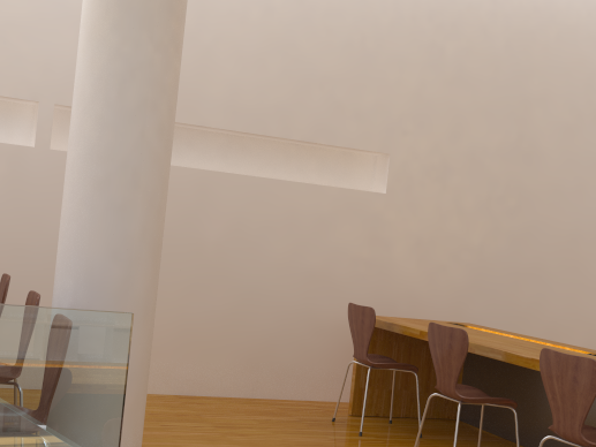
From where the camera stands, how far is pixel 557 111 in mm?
7095

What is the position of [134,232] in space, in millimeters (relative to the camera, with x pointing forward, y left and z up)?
(4257, 667, -37)

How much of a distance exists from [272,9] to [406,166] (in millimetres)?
1319

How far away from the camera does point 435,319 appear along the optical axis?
6805 mm

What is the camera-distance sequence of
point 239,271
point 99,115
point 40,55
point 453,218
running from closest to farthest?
point 99,115 < point 40,55 < point 239,271 < point 453,218

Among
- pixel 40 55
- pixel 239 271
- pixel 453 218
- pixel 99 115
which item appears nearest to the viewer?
pixel 99 115

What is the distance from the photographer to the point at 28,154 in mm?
5964

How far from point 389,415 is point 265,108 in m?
2.04

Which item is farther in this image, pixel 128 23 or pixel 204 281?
pixel 204 281

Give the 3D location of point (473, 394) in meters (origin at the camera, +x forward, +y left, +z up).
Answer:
(4.72, -0.82, -0.80)

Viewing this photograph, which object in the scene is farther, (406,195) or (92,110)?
(406,195)

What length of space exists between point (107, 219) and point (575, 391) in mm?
1974

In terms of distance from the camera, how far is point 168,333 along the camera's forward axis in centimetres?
623

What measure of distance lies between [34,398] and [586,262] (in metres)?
5.49

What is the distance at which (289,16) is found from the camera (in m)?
6.45

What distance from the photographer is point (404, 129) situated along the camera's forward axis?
6717mm

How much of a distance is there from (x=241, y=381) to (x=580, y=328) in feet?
8.26

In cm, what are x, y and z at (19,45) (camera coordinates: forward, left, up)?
(594, 156, 100)

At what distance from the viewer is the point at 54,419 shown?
2.41m

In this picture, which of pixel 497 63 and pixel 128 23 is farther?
pixel 497 63

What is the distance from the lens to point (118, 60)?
13.9 feet

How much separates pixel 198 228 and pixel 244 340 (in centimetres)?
75

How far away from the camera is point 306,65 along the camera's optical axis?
649cm
